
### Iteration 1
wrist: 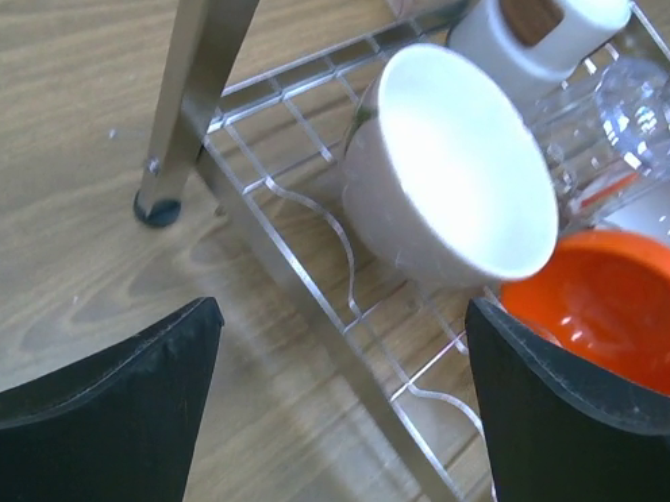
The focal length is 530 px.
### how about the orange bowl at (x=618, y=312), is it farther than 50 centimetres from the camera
no


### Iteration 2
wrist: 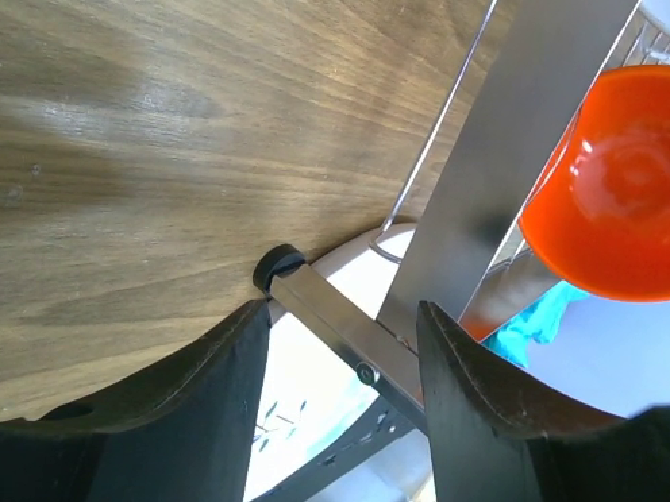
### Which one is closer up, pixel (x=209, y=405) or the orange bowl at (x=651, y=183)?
pixel (x=209, y=405)


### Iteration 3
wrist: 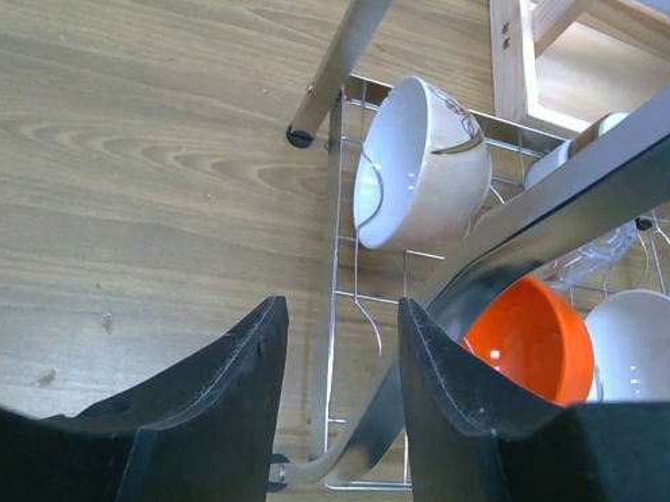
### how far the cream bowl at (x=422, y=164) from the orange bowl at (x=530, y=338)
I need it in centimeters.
13.6 centimetres

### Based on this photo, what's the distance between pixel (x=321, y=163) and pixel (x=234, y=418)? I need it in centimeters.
37.1 centimetres

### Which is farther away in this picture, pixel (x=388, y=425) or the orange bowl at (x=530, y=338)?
the orange bowl at (x=530, y=338)

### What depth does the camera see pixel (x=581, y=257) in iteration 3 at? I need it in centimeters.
33.7 centimetres

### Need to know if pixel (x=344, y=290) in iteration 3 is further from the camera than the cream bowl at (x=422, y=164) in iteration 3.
yes

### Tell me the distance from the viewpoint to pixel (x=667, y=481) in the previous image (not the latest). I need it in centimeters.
3.2 centimetres

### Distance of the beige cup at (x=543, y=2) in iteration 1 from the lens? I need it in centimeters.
26.9 centimetres

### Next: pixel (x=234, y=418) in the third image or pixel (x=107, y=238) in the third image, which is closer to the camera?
pixel (x=234, y=418) in the third image

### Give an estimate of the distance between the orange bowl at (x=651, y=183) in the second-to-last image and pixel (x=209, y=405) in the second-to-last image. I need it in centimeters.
23.8 centimetres

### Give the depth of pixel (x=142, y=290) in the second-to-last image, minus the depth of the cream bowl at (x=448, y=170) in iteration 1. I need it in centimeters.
-8.3 centimetres

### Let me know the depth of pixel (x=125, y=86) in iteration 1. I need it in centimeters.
30.2 centimetres

